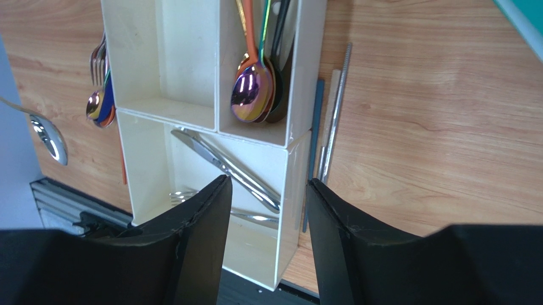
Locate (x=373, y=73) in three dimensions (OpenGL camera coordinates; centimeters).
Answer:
(9.9, 7.3, -25.4)

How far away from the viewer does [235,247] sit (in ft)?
1.156

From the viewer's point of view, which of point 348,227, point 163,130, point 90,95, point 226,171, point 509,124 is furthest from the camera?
point 90,95

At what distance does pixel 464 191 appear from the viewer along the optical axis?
9.88 inches

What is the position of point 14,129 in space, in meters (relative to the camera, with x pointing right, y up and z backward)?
(-0.568, 0.049, -0.606)

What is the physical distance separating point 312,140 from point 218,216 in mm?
197

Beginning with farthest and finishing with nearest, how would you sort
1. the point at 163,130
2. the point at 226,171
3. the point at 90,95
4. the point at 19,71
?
the point at 19,71 → the point at 90,95 → the point at 163,130 → the point at 226,171

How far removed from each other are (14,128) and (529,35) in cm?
86.0

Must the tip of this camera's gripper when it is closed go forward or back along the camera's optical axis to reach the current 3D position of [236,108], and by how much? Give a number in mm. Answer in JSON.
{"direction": "forward", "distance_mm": 109}

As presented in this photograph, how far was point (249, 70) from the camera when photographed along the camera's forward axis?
246 millimetres

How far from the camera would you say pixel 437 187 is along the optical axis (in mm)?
260

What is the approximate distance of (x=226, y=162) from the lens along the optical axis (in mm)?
362

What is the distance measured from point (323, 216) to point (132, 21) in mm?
329

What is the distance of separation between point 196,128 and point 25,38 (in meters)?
0.467

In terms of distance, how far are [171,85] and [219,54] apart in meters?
0.154

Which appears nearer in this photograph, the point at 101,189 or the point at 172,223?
the point at 172,223

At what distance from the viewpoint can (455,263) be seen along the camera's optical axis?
0.035 meters

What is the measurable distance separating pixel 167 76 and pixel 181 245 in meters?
0.336

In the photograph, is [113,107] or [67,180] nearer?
[113,107]

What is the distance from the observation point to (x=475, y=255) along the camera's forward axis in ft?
0.105

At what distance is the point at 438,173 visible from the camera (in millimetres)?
256

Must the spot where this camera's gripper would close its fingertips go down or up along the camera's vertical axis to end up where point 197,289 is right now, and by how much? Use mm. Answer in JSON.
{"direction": "down", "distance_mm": 28}

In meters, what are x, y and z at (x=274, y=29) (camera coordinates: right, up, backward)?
(0.005, 0.103, -0.230)

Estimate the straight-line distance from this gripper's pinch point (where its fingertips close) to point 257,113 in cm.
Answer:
11.9

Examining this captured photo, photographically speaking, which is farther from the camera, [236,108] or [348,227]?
[236,108]

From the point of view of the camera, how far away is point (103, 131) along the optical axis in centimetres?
47.8

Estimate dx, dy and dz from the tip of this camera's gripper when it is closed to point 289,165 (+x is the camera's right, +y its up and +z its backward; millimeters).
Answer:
(20, 5, -99)
